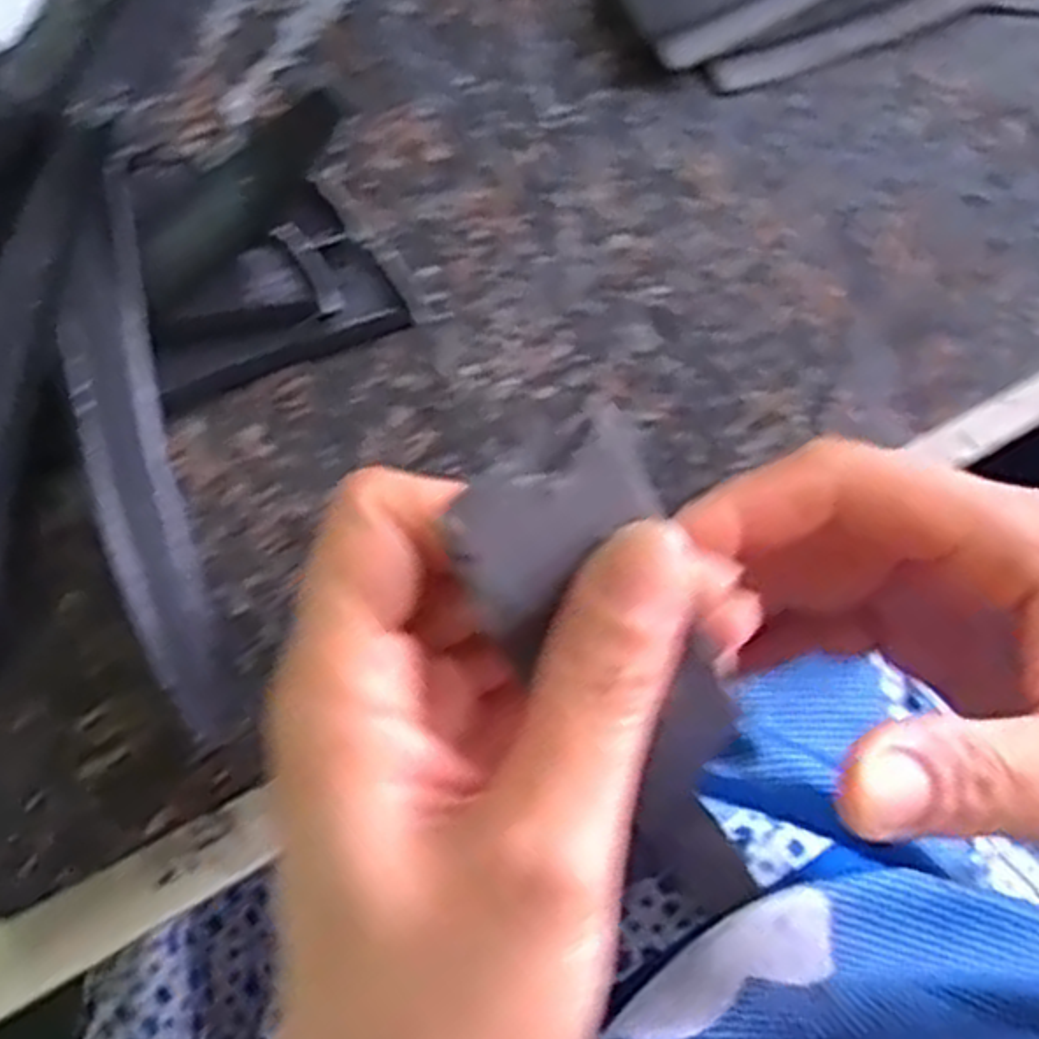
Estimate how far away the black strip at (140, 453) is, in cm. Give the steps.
Endpoints: (84, 205), (210, 752)
Actual span ≈ 13.6 cm
Span in pixels = √((210 − 84)² + (752 − 205)²) = 561 px
Focal length ≈ 1210 px
Depth = focal length × actual span ÷ span in pixels = 1210 × 13.6 ÷ 561 = 29.3 cm
